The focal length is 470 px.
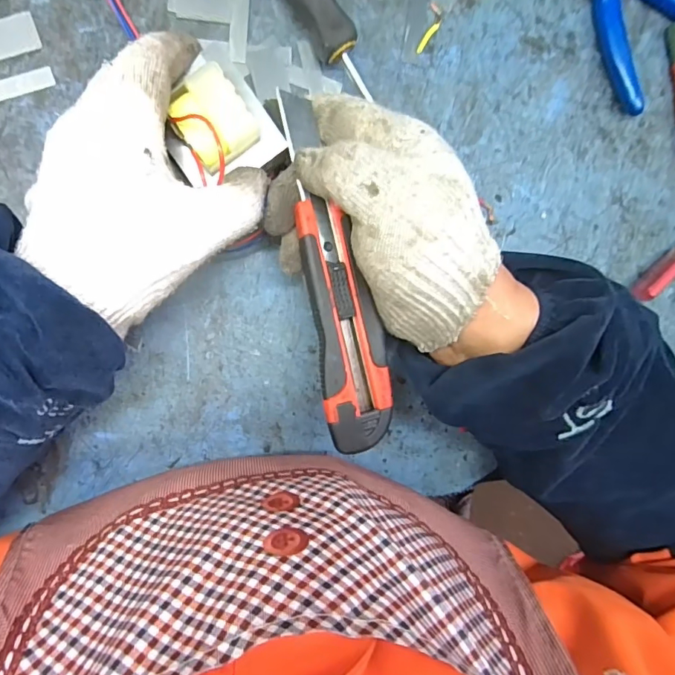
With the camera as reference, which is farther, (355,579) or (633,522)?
(633,522)

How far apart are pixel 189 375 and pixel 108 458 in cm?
7.6

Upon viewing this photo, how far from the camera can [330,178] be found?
0.762 ft

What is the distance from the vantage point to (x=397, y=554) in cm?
19.0

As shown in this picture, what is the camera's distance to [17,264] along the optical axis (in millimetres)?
184

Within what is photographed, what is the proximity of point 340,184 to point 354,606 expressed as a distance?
0.178m

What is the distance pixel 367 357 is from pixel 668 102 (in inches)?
10.96

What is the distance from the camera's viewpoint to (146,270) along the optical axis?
214 millimetres

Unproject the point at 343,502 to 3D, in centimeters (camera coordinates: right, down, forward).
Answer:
(0.1, 7.2, 20.8)

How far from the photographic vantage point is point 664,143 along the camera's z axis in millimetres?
354

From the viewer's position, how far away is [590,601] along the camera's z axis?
229 millimetres

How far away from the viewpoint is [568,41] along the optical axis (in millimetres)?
334

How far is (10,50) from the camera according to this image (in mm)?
262

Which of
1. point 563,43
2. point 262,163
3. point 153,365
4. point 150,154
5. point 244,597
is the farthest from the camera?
point 563,43

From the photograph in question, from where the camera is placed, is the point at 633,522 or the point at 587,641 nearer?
the point at 587,641

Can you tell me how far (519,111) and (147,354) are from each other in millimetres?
292

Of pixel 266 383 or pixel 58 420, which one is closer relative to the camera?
pixel 58 420

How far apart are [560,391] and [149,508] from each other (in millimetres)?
203

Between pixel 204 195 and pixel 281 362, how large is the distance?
12.6cm

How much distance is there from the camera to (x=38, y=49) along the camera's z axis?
0.266m

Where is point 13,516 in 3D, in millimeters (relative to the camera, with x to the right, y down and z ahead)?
(-210, 116, 278)

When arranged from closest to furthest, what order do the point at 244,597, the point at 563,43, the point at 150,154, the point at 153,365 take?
the point at 244,597 → the point at 150,154 → the point at 153,365 → the point at 563,43

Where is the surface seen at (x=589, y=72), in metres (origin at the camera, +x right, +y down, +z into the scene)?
(0.163, -0.175, 0.338)
